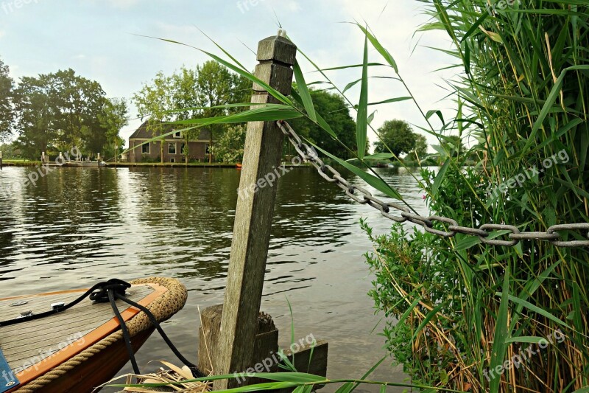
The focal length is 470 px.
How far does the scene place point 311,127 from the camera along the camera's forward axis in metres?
77.2

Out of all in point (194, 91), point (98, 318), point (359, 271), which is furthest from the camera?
point (194, 91)

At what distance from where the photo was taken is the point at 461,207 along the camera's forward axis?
3.24 meters

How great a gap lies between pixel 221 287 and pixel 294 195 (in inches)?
756

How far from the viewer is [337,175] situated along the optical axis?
2.23 m

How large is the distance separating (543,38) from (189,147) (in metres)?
79.0

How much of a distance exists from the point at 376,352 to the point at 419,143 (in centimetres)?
349

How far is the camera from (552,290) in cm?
259

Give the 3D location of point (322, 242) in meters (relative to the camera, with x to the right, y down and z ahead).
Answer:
(0.80, 1.32, 13.66)

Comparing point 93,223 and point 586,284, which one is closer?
point 586,284

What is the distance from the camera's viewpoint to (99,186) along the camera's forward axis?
108 feet

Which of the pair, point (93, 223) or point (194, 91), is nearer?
point (93, 223)

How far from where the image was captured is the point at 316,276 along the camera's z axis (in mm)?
10055

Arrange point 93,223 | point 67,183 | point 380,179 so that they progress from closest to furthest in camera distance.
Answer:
point 380,179, point 93,223, point 67,183

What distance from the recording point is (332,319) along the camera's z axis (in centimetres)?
766

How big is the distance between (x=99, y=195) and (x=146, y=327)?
24.7 metres

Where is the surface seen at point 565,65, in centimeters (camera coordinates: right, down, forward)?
(144, -70, 251)

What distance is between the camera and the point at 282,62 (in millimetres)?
2561

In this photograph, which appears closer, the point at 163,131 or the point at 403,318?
the point at 403,318

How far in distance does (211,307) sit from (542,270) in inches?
79.4

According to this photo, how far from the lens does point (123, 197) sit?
25.1 meters

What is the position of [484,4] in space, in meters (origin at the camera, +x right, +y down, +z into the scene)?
(1.06, -1.06, 2.62)

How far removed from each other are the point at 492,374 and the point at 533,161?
1.16 m
